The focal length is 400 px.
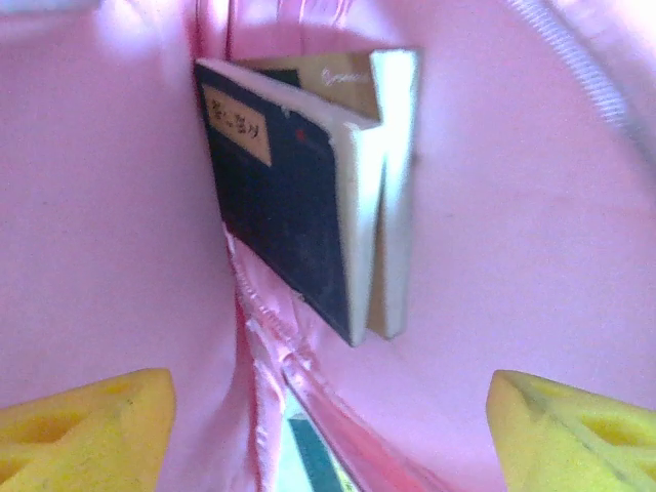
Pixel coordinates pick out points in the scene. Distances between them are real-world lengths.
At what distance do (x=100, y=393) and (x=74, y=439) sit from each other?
17 millimetres

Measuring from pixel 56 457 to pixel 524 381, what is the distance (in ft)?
0.276

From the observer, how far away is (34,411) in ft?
0.234

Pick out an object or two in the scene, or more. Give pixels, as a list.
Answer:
- dark blue book [277,205]

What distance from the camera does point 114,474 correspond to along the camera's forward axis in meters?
0.070

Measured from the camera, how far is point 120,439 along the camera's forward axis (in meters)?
0.072

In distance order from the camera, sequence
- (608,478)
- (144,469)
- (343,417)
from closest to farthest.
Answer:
(608,478)
(144,469)
(343,417)

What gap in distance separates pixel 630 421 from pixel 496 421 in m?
0.027

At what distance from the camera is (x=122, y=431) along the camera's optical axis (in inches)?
2.87

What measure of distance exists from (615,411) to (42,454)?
0.309 feet

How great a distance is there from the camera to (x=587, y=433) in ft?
0.211

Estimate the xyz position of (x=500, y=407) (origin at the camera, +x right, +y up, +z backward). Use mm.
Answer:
(39, -36, -89)

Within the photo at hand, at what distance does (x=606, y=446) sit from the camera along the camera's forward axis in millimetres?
61

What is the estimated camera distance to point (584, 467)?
61mm

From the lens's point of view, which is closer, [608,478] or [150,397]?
[608,478]

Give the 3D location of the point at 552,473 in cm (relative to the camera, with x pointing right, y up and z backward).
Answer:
(3.9, -3.9, -6.9)

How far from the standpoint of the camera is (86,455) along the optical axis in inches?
2.46

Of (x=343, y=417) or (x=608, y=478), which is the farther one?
(x=343, y=417)
